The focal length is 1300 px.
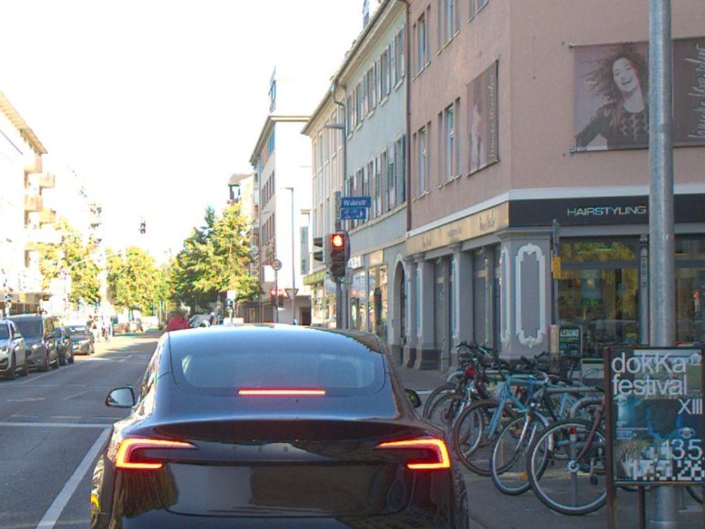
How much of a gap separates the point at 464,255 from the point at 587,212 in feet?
19.2

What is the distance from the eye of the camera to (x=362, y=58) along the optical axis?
163 feet

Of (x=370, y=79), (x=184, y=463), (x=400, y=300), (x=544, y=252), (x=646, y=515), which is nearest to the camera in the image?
(x=184, y=463)

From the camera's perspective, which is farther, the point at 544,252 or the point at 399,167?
the point at 399,167

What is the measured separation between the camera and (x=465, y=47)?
32.6 meters

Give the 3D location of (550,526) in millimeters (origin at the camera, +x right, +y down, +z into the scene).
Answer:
(1423, 1812, 9503)

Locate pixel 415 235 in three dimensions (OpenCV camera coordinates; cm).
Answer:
(185, -83, 3905)

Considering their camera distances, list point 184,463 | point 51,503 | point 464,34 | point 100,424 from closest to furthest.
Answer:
1. point 184,463
2. point 51,503
3. point 100,424
4. point 464,34

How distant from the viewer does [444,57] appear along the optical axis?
35023mm

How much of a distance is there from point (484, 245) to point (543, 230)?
325 centimetres

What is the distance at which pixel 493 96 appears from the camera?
29423mm

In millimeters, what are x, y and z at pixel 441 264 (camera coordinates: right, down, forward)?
(2549, 23, 37776)

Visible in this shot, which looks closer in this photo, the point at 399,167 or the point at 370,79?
the point at 399,167

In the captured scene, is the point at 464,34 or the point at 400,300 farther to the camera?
the point at 400,300

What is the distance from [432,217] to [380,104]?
1037 centimetres

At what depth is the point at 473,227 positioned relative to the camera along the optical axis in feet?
102

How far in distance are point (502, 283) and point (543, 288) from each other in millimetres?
1013

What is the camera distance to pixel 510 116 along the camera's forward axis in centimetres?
2810

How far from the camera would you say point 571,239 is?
91.4 ft

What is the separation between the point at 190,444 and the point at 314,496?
1.95 ft

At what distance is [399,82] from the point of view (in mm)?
42513

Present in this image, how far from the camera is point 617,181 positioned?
27.4 m

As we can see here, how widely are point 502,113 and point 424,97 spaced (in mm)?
9097
